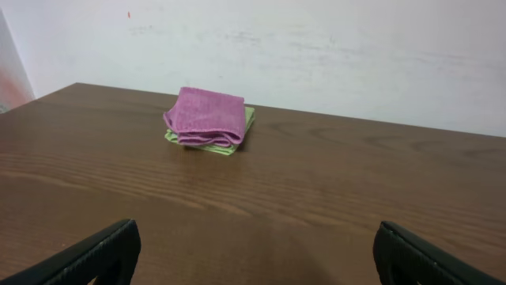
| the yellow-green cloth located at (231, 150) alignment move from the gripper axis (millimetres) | 41 to the left, 131 down |
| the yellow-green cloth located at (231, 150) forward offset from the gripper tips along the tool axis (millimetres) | 317 |
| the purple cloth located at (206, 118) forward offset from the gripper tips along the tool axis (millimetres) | 327 |
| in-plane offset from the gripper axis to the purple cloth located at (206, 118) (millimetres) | 80 to the left, 78 down |
